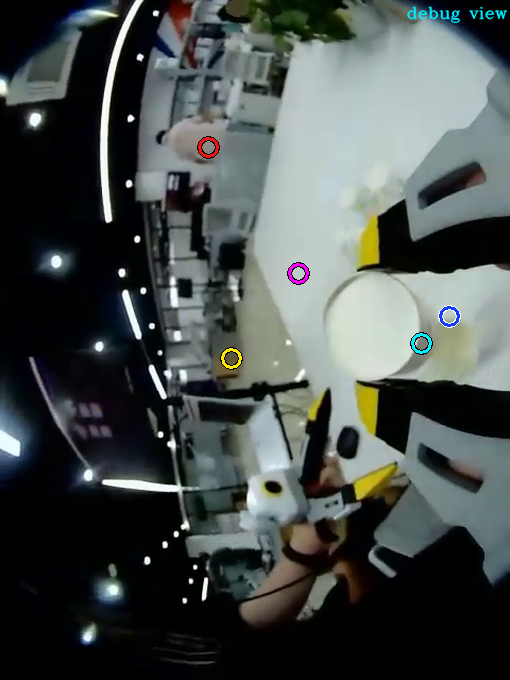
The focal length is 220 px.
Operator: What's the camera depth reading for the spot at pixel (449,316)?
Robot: It's roughly 24.2 cm from the lens.
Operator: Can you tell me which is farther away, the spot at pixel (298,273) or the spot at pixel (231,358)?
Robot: I think the spot at pixel (231,358).
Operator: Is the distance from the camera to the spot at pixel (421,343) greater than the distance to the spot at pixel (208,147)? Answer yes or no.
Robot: No
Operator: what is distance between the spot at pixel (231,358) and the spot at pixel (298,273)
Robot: approx 463.4 cm
